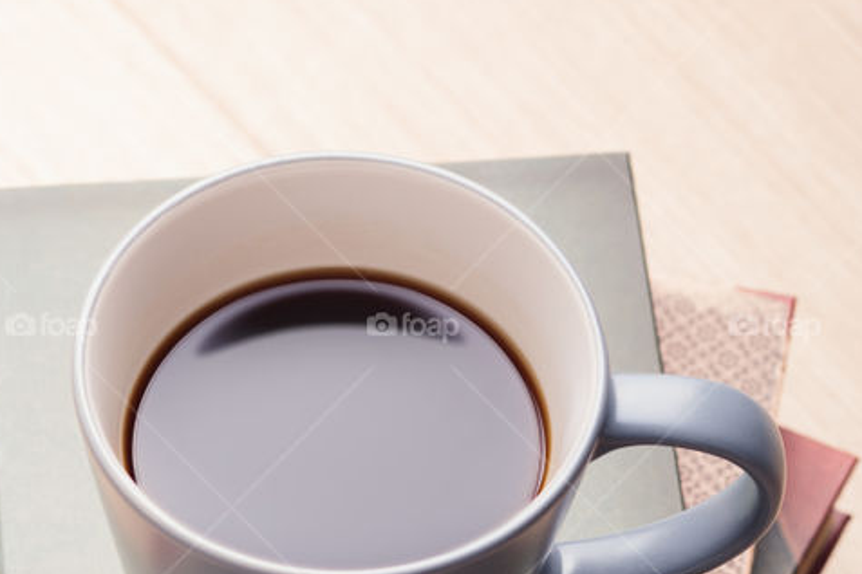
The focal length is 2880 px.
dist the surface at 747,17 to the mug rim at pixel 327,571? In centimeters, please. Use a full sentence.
Measured in 3D, the distance from the surface at 747,17 to the mug rim at pixel 327,571 is 32.2cm.
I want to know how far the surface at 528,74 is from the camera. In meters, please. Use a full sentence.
Relative to the camera, the surface at 528,74 sits at a depth of 0.715m.
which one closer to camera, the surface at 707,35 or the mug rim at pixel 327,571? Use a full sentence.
For the surface at 707,35 versus the mug rim at pixel 327,571, closer to the camera is the mug rim at pixel 327,571.
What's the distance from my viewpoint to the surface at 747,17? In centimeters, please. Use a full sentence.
From where the picture was taken, the surface at 747,17 is about 72.5cm away.
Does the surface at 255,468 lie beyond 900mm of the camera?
No.
